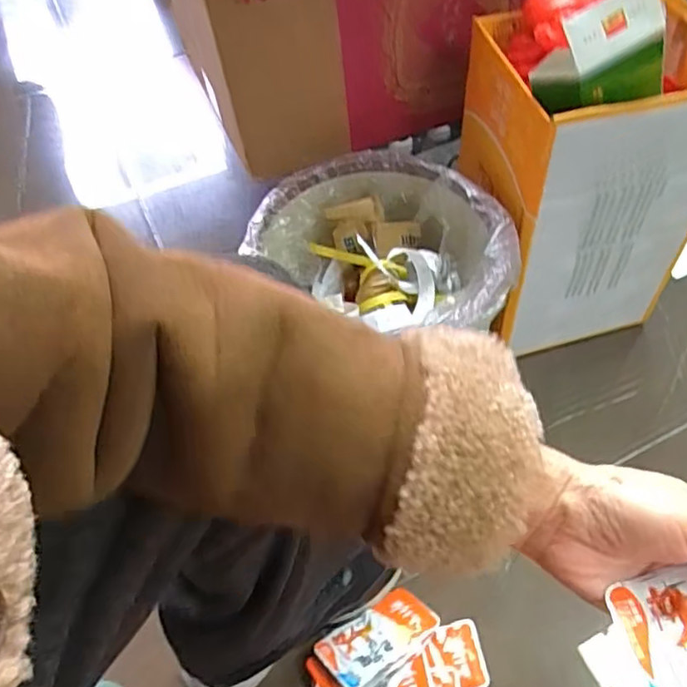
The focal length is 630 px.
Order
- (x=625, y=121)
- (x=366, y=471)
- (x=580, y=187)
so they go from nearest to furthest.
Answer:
(x=366, y=471) < (x=625, y=121) < (x=580, y=187)

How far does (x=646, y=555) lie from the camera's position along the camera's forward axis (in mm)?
271

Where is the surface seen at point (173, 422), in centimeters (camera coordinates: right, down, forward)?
(-7.5, 3.6, 29.2)

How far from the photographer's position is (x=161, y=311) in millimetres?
275

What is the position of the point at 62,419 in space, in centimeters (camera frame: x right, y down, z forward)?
(-10.6, 2.9, 25.2)

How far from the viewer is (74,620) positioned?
1.200ft

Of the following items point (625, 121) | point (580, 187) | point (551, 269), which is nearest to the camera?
point (625, 121)

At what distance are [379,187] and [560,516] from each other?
0.541 m

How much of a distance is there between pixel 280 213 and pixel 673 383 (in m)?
0.570

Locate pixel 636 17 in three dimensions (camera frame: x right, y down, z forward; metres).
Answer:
(0.256, -0.285, 0.525)

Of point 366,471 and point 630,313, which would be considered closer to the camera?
point 366,471

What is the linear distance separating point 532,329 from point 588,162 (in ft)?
0.901

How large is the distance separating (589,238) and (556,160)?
0.141 m

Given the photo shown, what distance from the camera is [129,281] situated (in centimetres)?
27.3

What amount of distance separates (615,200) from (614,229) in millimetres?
50

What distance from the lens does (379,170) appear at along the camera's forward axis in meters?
0.736

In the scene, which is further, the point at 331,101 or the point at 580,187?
the point at 331,101

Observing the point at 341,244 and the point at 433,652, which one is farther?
the point at 341,244

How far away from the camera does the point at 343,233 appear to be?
0.748 metres

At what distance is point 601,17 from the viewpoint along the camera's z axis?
0.518 m

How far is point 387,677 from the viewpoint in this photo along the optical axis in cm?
63.7

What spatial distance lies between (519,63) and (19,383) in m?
0.610

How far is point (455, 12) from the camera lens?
0.702 m
